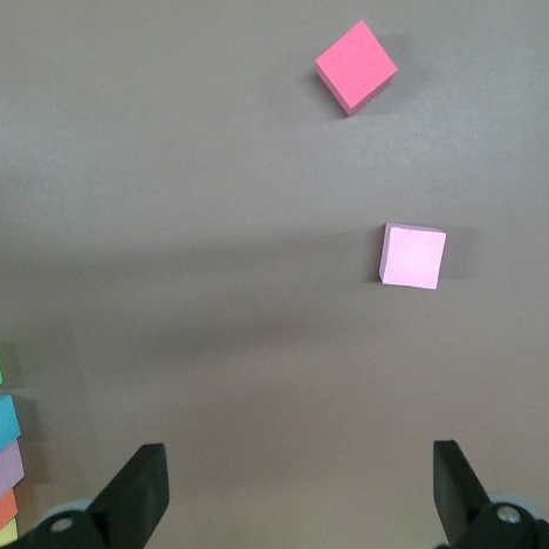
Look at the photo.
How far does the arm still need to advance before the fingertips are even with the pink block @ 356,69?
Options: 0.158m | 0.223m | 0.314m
0.314m
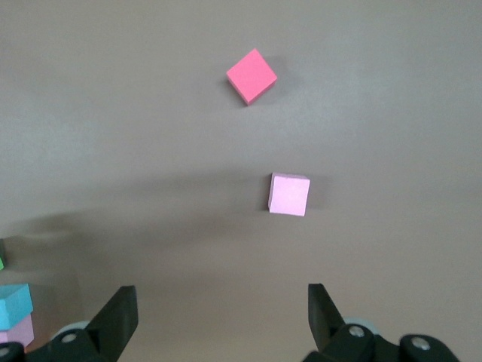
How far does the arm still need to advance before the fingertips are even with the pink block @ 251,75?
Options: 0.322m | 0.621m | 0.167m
0.322m
